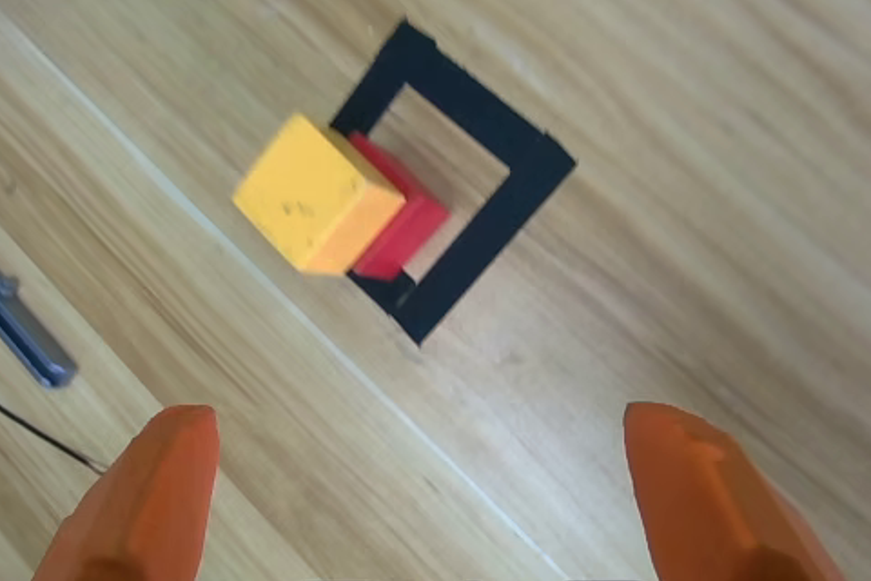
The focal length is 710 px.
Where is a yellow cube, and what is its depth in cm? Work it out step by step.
Pixel: (314, 196)
Edges: (264, 152), (368, 246)
Apparent size = √((368 − 264)² + (246 − 152)²) = 140 px
True size ≈ 5.0 cm
Distance = focal length × true size ÷ apparent size = 710 × 5.0 ÷ 140 = 25.4 cm
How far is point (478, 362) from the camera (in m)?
0.311
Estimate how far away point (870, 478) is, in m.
0.262
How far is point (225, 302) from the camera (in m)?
0.354
